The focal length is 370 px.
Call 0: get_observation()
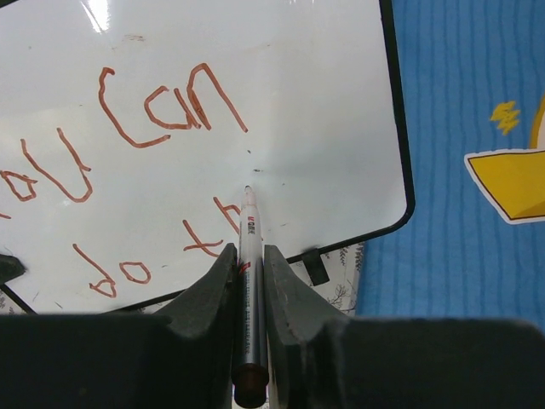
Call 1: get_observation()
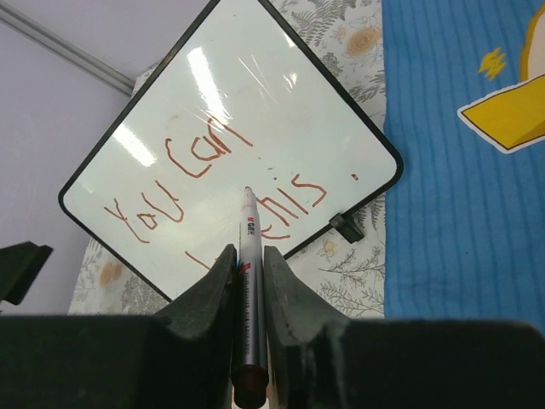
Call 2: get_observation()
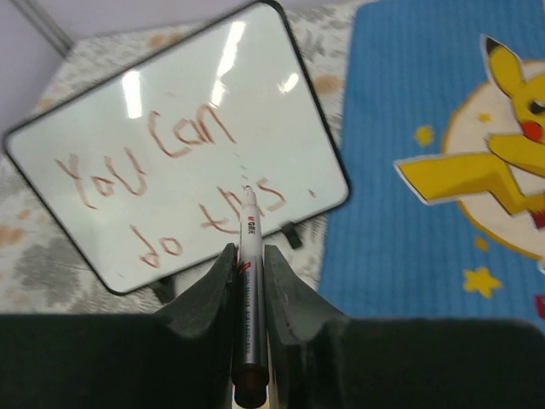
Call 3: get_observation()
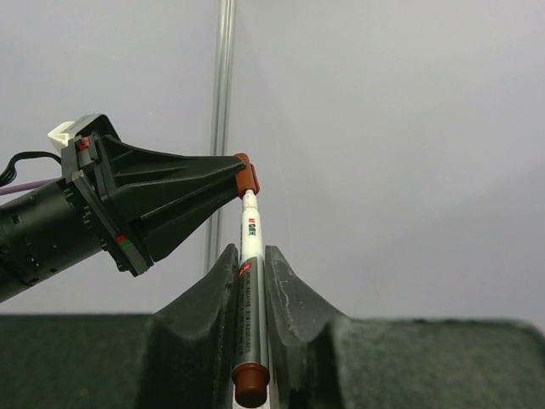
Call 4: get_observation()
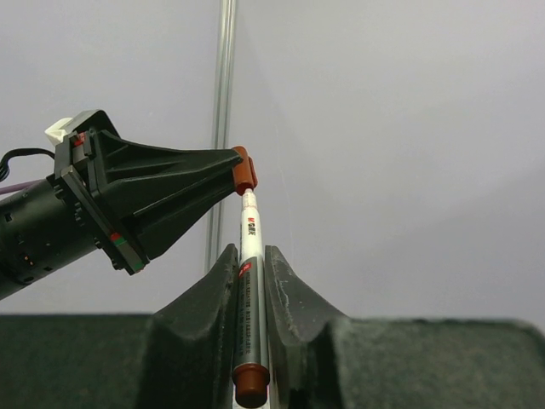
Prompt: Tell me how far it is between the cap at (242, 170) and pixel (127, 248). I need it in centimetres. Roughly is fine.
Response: 8

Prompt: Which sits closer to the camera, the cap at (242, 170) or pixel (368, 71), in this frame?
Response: cap at (242, 170)

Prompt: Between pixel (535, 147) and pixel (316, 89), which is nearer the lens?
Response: pixel (535, 147)

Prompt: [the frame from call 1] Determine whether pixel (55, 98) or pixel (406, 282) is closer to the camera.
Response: pixel (406, 282)

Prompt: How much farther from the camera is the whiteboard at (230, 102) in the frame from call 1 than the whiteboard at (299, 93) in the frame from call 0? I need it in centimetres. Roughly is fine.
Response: 11

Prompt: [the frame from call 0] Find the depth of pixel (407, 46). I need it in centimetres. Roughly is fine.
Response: 33

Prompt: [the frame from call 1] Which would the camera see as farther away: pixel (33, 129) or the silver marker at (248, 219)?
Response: pixel (33, 129)

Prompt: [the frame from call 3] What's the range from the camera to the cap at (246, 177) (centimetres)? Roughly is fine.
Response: 22

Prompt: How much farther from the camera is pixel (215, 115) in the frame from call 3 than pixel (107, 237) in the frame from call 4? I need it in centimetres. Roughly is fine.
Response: 76

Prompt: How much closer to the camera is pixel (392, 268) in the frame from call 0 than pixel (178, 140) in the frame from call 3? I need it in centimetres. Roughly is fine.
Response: 62

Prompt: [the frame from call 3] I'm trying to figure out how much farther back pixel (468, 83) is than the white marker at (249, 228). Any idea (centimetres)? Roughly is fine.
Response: 52

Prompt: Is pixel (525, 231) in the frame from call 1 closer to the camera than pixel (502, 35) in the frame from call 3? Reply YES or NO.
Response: YES

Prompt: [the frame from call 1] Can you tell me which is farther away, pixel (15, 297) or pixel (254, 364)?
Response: pixel (15, 297)

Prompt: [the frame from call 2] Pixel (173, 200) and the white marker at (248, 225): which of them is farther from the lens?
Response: pixel (173, 200)

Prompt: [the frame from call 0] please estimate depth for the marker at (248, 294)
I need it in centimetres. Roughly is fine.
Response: 11

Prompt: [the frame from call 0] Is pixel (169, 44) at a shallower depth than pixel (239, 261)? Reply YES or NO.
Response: NO

